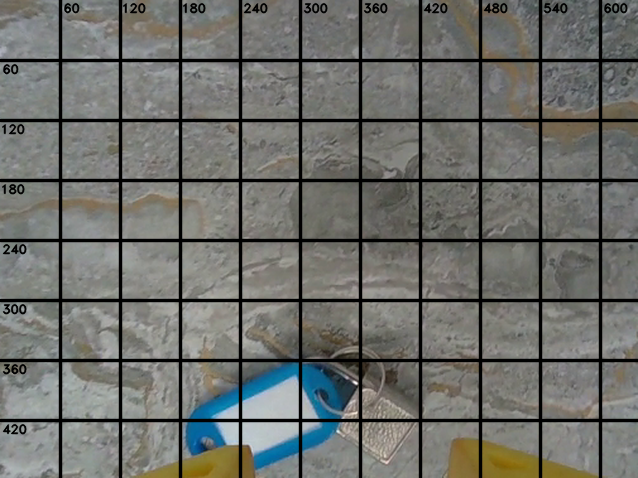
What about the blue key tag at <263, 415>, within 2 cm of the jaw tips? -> No.
